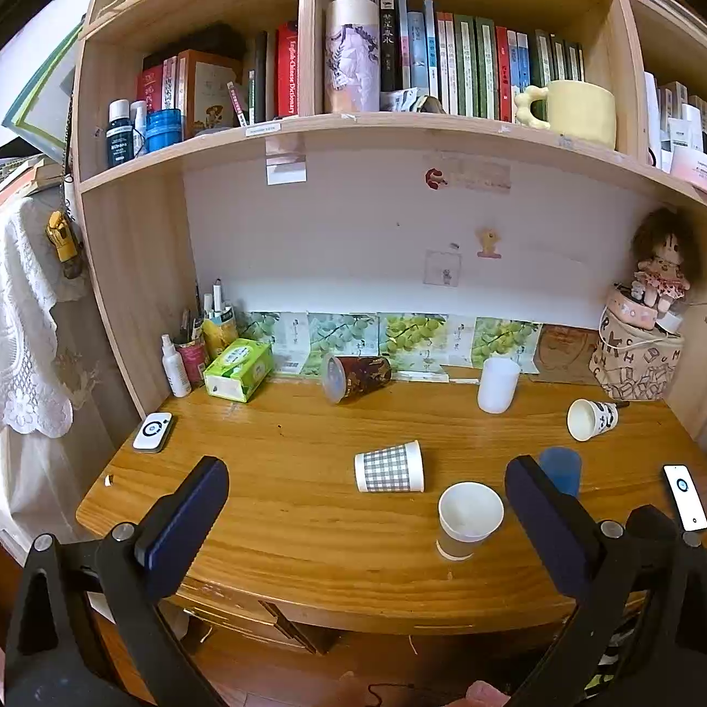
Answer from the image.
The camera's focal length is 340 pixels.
Taking max over x of the image's centre point and the panda cup at (591, 419), which would be picked, the centre or the object? -> the object
Which direction, left or right from the camera's perspective, does the white remote travel if someone pushes it directly toward the checked cup at (390, 466)? -> right
If someone behind the camera can't find the dark red cup at (357, 378), should I say check to the left or right of the white cup at (497, 385)? -> left
Reading this photo right to left, which comes first, the white remote or the white cup at (497, 385)? -> the white cup
To pass between the panda cup at (591, 419) and the checked cup at (390, 466) without going around either, which side of the panda cup at (591, 419) should the fingers skim past, left or right? -> left
If the photo were cut along a vertical line running between the dark red cup at (357, 378) and the blue cup at (559, 469), which piece would hold the blue cup at (559, 469), the right or left one? -> right
